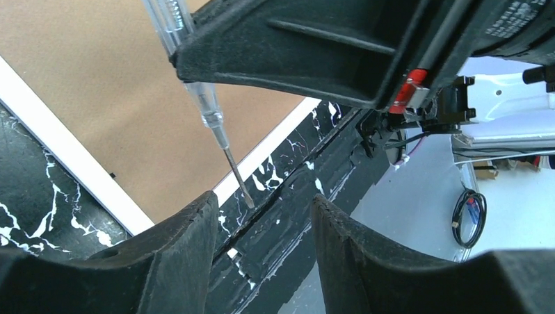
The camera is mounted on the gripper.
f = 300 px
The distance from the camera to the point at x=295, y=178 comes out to forty-one centimetres.
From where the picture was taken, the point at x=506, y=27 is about twelve centimetres away.
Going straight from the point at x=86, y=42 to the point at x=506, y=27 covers twenty-seven centimetres.
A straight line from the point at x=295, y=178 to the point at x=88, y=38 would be twenty-eight centimetres long.
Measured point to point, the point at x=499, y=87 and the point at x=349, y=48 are thirty-nine centimetres apart.
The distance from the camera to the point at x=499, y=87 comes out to forty centimetres.
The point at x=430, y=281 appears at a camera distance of four centimetres.
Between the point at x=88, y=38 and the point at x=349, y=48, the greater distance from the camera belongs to the point at x=88, y=38.
